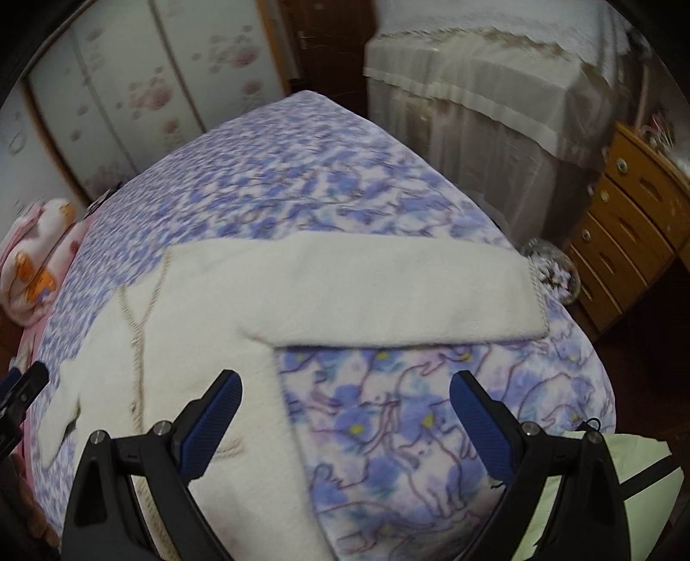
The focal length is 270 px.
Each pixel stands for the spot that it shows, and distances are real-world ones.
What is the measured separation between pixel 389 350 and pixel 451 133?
0.970 metres

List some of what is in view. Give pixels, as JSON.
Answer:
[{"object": "pale green bag", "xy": [646, 514]}]

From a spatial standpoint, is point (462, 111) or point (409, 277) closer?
point (409, 277)

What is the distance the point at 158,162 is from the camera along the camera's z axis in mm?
1075

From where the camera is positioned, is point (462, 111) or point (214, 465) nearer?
point (214, 465)

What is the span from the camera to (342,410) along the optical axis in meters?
0.272

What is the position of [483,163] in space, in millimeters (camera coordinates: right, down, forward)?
(525, -512, 822)

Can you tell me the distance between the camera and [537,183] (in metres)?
0.604

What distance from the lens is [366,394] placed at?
274 mm

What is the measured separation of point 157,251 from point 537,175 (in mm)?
1078

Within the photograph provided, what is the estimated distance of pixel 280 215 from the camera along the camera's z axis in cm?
45.9

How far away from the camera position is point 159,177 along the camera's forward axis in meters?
0.901

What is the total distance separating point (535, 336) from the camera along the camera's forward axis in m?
0.257

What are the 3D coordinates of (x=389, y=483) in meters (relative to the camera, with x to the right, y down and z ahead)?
(0.044, 0.189, 0.217)

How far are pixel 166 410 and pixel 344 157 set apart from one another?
0.587 meters

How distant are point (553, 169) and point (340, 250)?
2.358 feet

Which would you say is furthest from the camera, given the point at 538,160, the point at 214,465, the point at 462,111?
the point at 462,111

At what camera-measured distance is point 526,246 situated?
686 millimetres
